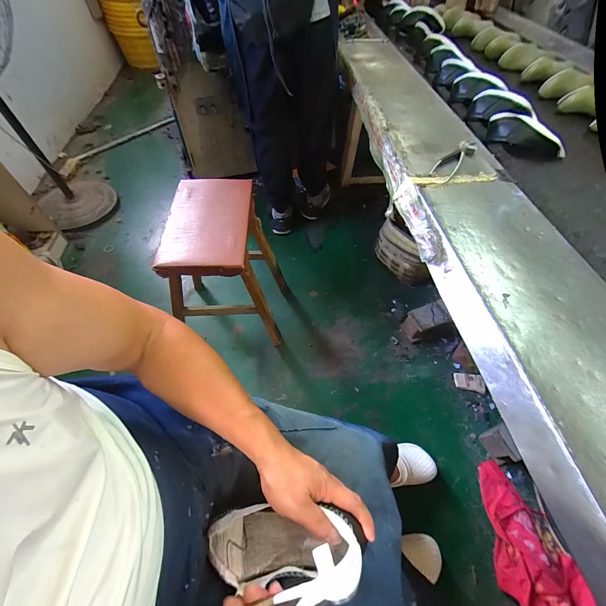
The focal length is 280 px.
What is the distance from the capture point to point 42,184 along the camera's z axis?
4.744 ft

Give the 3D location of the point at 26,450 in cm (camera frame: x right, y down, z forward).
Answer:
(-18.4, 9.8, 18.3)

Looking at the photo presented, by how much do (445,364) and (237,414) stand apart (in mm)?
1003

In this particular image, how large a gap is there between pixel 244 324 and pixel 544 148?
1069 mm

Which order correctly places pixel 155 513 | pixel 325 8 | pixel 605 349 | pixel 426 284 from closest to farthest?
1. pixel 155 513
2. pixel 605 349
3. pixel 325 8
4. pixel 426 284

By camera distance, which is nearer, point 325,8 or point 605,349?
point 605,349

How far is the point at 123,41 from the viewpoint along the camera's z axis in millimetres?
1706

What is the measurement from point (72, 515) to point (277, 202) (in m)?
1.40

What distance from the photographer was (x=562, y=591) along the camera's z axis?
28.19 inches

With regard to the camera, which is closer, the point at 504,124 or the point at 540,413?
the point at 540,413

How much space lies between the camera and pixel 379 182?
159.2 cm

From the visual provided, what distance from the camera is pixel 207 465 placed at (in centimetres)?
39.1

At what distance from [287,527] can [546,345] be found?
1.348ft

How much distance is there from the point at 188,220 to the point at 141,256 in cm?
74.5

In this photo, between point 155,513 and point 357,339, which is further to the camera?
point 357,339

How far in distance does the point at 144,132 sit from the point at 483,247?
2073 mm

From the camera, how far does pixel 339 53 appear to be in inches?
37.83

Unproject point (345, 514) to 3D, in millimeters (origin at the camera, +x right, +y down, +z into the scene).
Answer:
(49, 243, 317)

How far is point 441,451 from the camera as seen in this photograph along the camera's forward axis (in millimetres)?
939

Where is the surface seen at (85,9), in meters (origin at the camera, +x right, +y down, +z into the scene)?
(-1.359, -1.840, 1.728)

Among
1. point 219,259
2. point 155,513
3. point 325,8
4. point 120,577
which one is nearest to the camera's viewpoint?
point 120,577

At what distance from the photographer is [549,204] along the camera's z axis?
2.047 ft

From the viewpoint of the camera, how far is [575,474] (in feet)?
0.95
